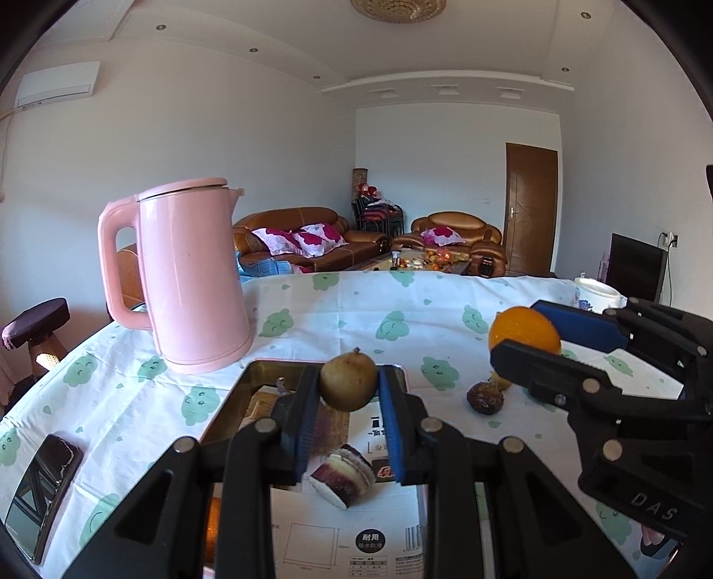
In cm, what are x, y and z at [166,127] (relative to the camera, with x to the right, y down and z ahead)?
(-164.0, -159.7, 164.0)

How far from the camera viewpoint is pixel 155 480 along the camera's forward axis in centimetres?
4.7

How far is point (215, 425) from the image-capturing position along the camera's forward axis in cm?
17.2

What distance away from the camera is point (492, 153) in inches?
130.27

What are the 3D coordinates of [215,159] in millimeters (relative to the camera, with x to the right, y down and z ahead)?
(-1341, -1458, 2210)

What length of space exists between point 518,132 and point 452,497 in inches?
186.96

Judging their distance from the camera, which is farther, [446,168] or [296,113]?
[446,168]

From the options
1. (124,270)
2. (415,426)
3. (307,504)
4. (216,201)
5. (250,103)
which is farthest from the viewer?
(250,103)

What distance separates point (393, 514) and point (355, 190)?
4.674 m

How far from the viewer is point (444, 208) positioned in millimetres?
3954

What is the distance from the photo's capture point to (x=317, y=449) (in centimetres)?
19.8

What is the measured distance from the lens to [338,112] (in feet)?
12.095

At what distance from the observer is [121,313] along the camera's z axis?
0.249 meters

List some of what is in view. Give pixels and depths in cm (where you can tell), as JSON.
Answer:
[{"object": "shiny metal tray", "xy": [250, 372], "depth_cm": 24.2}, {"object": "dark phone", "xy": [43, 486]}, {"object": "orange", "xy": [524, 328], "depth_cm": 10.4}, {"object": "wrinkled dark fruit", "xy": [485, 397], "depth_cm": 22.8}, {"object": "tall pink kettle", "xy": [192, 276], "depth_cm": 27.1}, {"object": "round brownish-green fruit", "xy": [349, 380], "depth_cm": 10.7}]

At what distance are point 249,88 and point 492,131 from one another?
3502mm

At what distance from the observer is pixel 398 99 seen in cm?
346.8

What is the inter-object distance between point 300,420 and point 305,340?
292 millimetres

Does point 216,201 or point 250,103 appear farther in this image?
point 250,103
